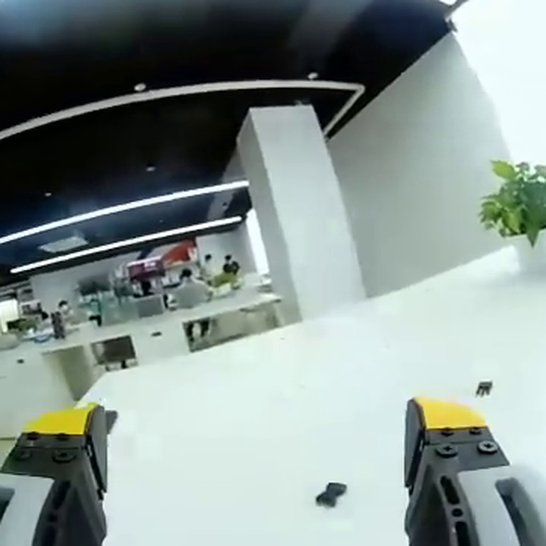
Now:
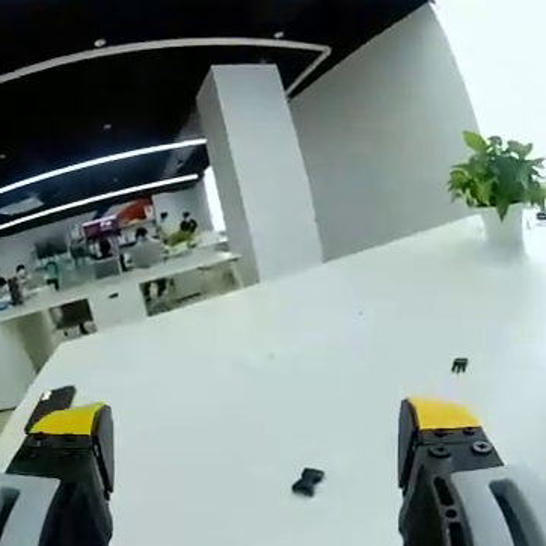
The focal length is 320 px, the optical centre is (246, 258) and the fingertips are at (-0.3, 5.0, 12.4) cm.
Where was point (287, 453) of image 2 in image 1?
[310, 471]
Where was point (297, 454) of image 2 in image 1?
[320, 471]
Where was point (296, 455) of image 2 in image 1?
[319, 472]
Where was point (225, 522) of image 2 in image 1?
[245, 531]
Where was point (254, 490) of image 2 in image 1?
[276, 503]
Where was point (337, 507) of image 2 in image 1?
[356, 519]
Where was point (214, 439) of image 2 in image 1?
[243, 459]
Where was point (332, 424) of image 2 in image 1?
[357, 445]
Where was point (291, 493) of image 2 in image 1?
[314, 505]
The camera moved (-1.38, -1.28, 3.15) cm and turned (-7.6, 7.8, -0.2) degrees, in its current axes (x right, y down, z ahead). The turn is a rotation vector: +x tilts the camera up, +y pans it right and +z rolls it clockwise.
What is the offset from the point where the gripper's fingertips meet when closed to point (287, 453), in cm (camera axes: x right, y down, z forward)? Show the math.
In image 1: (310, 471)
Lens distortion: too large to triangulate
Depth by eye ≈ 27.3 cm
Right of the camera ≈ 4.0 cm
Down from the camera ≈ 19.3 cm
Offset = (right, down, depth) - fingertips = (4.0, 19.3, 27.3) - (-0.3, 5.0, 12.4) = (4.3, 14.3, 14.9) cm
Would the fingertips close on that exact spot? no
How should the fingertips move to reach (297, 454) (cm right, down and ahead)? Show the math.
In image 1: (320, 471)
Lens distortion: too large to triangulate
Depth by eye ≈ 26.6 cm
Right of the camera ≈ 5.0 cm
Down from the camera ≈ 19.0 cm
Offset = (right, down, depth) - fingertips = (5.0, 19.0, 26.6) - (-0.3, 5.0, 12.4) = (5.3, 14.0, 14.2) cm
Would the fingertips close on that exact spot? no
